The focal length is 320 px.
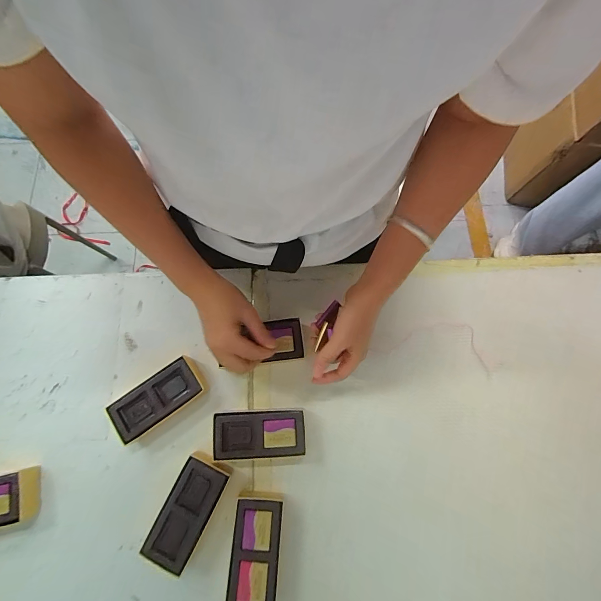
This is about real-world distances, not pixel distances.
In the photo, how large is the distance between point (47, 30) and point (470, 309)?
515mm

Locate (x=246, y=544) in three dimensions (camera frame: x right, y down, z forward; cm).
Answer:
(-6.1, 27.6, 36.0)

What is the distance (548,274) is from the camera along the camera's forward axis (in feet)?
1.622

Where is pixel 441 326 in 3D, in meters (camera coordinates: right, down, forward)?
(0.205, 0.038, 0.463)

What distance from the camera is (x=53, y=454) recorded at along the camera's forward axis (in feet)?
1.349

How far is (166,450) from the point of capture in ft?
1.345

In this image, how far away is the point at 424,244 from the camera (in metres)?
0.325

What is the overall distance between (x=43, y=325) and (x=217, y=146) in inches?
16.38

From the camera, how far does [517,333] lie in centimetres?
46.7

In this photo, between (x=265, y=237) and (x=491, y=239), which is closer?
(x=265, y=237)

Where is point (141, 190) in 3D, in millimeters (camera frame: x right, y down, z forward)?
(-162, -113, 324)

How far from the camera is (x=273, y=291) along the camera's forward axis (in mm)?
479

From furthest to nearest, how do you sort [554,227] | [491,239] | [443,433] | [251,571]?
[491,239]
[554,227]
[443,433]
[251,571]

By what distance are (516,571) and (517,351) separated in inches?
10.45

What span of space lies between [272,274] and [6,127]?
1626 mm

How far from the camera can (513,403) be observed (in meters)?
0.439

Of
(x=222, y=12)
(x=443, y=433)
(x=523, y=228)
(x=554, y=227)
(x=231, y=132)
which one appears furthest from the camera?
(x=523, y=228)

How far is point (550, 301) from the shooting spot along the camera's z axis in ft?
1.601

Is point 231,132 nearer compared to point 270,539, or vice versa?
point 231,132

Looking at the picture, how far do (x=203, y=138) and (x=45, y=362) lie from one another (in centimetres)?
41.6

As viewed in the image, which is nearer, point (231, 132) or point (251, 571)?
point (231, 132)

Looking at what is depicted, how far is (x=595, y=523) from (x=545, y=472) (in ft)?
0.223

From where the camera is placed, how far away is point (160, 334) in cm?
45.6
